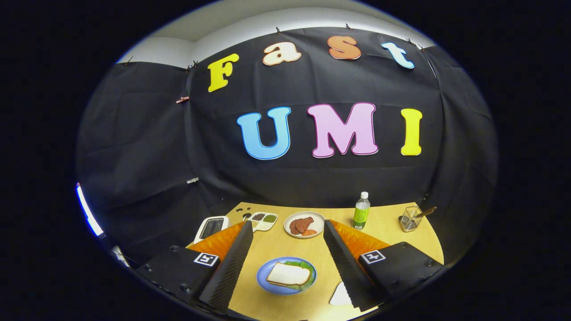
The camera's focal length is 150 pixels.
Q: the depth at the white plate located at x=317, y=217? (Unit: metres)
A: 0.69
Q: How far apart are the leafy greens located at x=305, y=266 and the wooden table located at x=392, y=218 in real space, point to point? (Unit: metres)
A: 0.51
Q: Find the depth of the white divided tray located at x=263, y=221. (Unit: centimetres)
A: 72
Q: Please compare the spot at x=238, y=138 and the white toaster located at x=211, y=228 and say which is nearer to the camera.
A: white toaster located at x=211, y=228
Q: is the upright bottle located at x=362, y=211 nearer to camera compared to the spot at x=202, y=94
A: yes
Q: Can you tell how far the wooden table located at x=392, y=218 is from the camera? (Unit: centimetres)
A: 56
